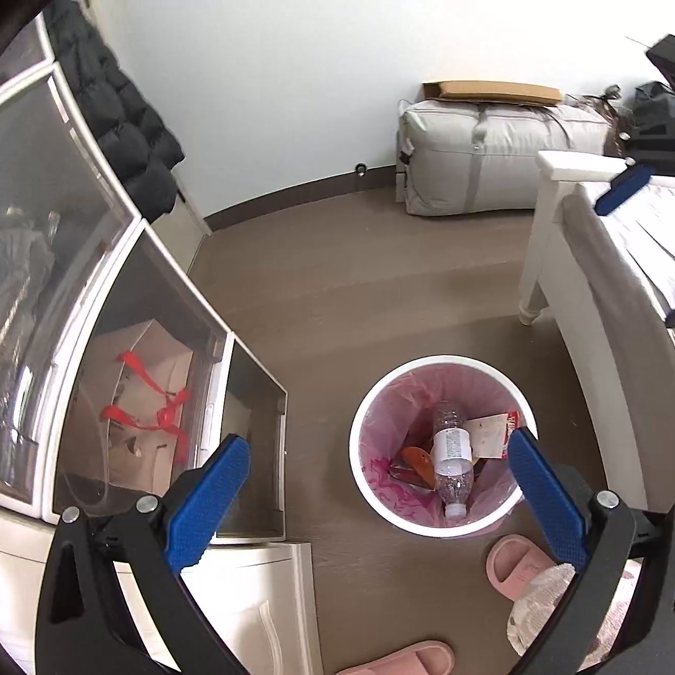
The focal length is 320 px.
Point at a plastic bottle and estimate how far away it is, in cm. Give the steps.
Pixel: (452, 446)
Opposite edges: (433, 462), (471, 458)
Span in pixels = √((471 - 433)² + (462 - 458)²) = 38 px
Physical span ≈ 6.0 cm
Distance from the camera = focal length × physical span / span in pixels = 320 × 6.0 / 38 = 50.5 cm
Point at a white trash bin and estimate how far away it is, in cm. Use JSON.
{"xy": [391, 420], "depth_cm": 51.0}
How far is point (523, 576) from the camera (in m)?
0.449
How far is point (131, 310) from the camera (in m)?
0.365
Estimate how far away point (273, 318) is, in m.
0.945
